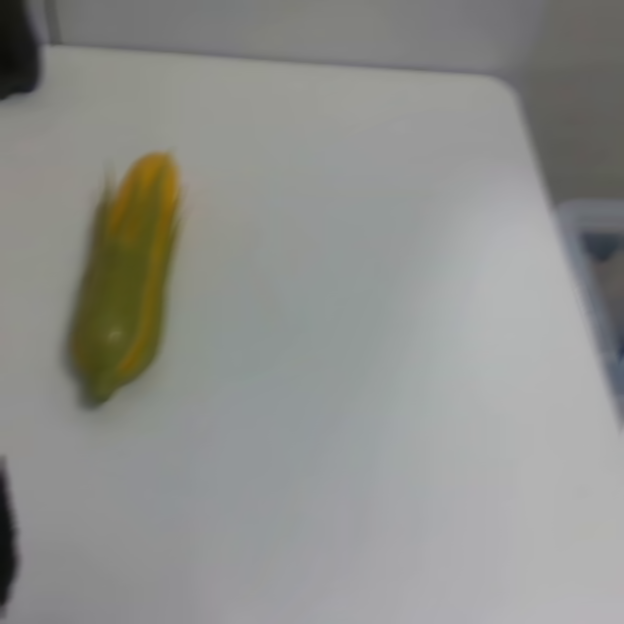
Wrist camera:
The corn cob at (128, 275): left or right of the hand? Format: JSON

{"value": "left"}

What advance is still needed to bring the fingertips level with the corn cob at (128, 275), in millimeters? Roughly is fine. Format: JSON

{"value_mm": 336}

